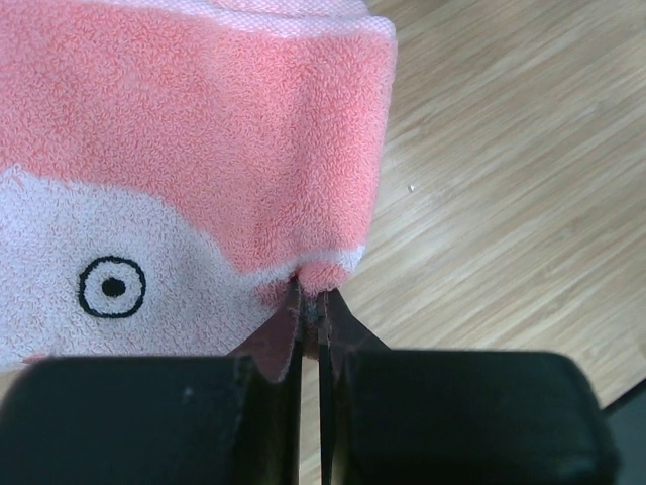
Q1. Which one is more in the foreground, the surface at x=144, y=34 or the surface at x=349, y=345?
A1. surface at x=349, y=345

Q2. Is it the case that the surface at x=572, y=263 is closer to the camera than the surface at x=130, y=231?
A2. no

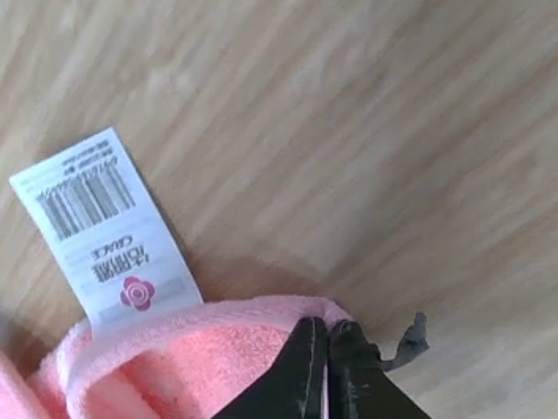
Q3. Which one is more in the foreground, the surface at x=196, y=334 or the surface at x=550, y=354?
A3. surface at x=550, y=354

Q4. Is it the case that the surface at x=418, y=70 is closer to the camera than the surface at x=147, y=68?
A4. yes

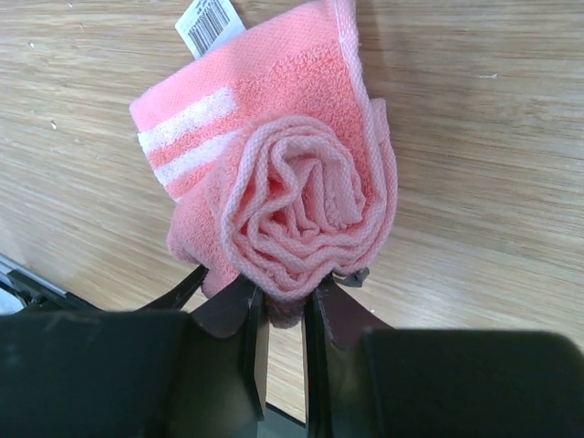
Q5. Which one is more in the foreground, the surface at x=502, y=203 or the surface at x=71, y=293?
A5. surface at x=502, y=203

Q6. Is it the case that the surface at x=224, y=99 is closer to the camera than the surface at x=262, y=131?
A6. no

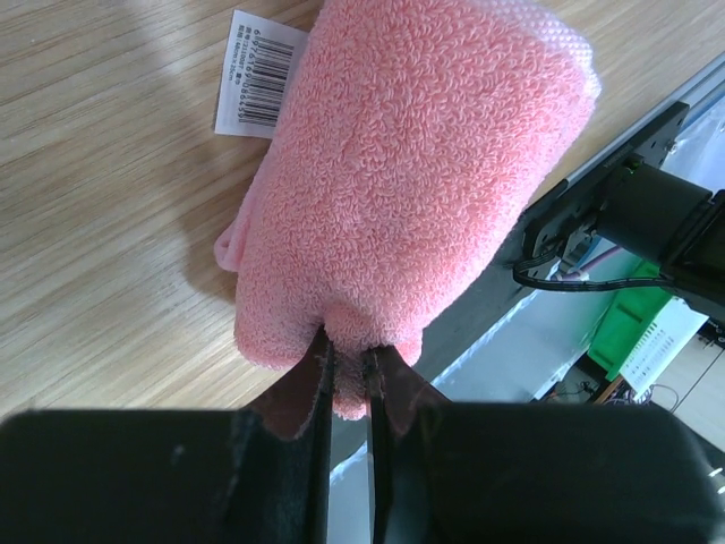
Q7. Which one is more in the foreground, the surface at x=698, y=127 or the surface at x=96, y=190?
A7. surface at x=96, y=190

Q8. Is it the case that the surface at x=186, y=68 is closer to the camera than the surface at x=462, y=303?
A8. yes

